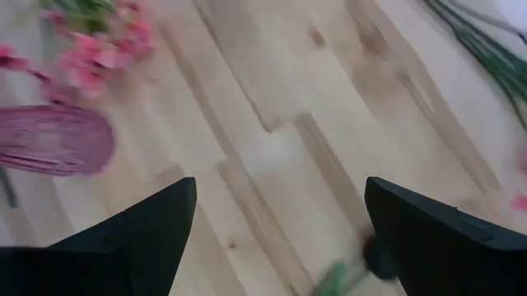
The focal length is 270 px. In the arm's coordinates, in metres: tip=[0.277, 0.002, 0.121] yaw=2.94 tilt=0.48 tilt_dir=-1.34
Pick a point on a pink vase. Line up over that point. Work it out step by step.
Pink vase: pixel (55, 136)
Spot straight below the gripper: (305, 177)
Error right in the image: about -0.200 m
Error up in the image: about 0.033 m
Image right, in the arm's axes = (cos(yaw), sin(yaw)) = (cos(2.94), sin(2.94)) = (-0.980, 0.200)
Image up, in the arm's axes = (-sin(yaw), cos(yaw)) = (-0.200, -0.980)
Move = error right * image right + error up * image up = -0.200 * (-0.980, 0.200) + 0.033 * (-0.200, -0.980) = (0.189, -0.072) m
Goal = tip + move = (0.277, 0.002) + (0.189, -0.072) = (0.466, -0.070) m
Length of the move = sqrt(0.189^2 + (-0.072)^2) = 0.202 m
Lined up before the move (within 0.02 m)? 0.202 >= 0.02, so no
